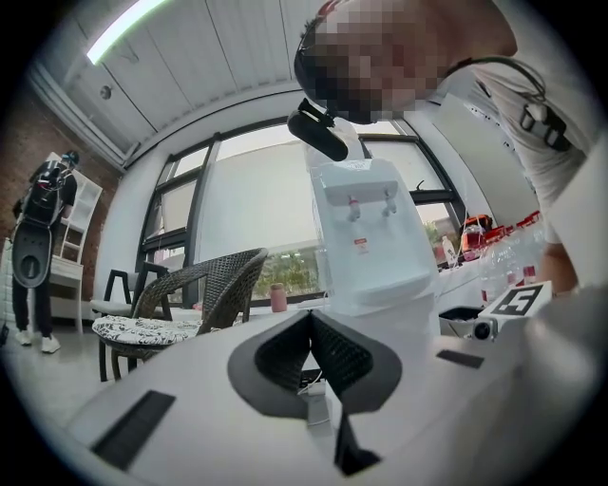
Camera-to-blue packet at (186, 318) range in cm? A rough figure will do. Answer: I can't spot any blue packet.
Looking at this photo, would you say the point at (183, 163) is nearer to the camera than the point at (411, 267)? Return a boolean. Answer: false
